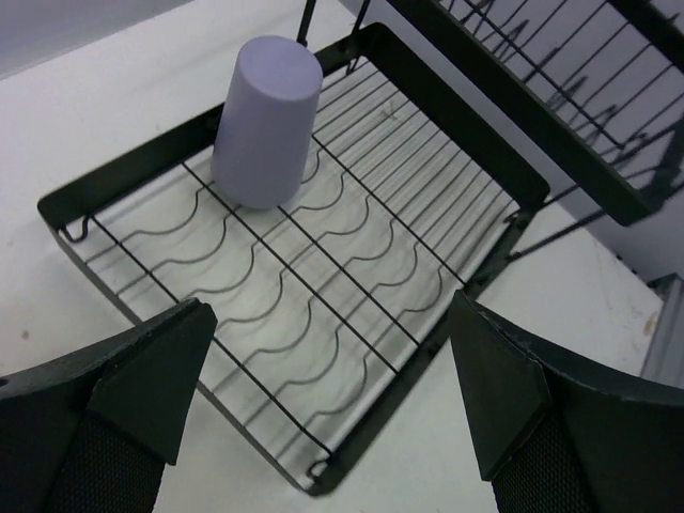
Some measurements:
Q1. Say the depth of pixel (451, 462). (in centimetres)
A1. 38.3

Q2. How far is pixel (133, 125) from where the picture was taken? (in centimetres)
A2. 40.3

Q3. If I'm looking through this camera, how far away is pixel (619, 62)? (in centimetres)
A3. 46.7

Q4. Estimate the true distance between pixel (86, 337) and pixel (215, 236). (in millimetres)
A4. 128

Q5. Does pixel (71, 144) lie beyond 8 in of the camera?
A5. yes

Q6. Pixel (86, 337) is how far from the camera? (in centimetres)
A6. 32.2

